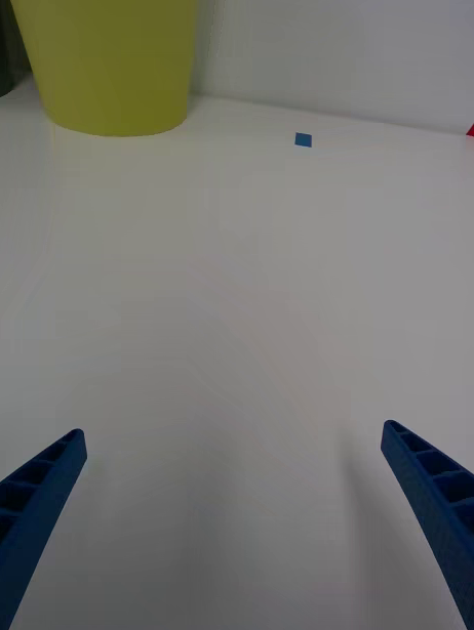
Input: Tell me how far into the scene the light green bin located at (108, 65) sits, measured from the camera.
Output: 36.3 cm
Input: Of the spot at pixel (326, 96) and the spot at pixel (54, 426), which sits deeper in the scene?
Output: the spot at pixel (326, 96)
Input: Say which is nearer to the lens: the spot at pixel (272, 346) or the spot at pixel (264, 135).
Output: the spot at pixel (272, 346)
